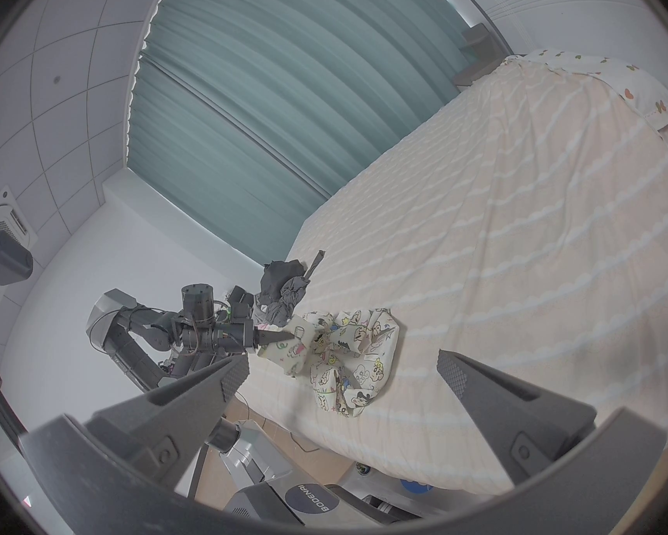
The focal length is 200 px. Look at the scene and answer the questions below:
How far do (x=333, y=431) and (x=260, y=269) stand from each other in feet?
8.746

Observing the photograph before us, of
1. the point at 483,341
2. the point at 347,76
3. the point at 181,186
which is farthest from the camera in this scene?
the point at 181,186

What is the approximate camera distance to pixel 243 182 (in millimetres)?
1850

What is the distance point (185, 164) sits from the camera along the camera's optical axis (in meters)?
1.753

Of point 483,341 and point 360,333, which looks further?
point 360,333

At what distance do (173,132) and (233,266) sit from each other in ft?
5.879

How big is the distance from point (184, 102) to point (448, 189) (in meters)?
2.261

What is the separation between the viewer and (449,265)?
1.243 feet

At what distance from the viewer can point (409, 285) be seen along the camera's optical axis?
44.0cm

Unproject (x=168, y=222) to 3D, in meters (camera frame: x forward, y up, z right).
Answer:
(2.135, 0.552, -2.167)

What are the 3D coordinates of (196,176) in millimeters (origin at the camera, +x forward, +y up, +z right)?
(1864, 1003, -1559)

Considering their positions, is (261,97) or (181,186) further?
(181,186)

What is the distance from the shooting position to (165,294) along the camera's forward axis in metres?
2.062

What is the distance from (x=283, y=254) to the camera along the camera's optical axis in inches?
101.81

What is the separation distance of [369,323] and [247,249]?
2.581 meters

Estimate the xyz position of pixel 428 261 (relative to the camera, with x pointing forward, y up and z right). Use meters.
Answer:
(0.433, 0.013, 0.215)

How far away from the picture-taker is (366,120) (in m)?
1.264

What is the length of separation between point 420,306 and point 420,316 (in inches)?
0.80

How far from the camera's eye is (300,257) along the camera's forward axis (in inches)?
49.85

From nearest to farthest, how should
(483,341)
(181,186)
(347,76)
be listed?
(483,341) < (347,76) < (181,186)

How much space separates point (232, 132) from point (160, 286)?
2.002 m

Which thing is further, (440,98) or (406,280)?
(440,98)

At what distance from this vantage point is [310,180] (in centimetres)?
172.3
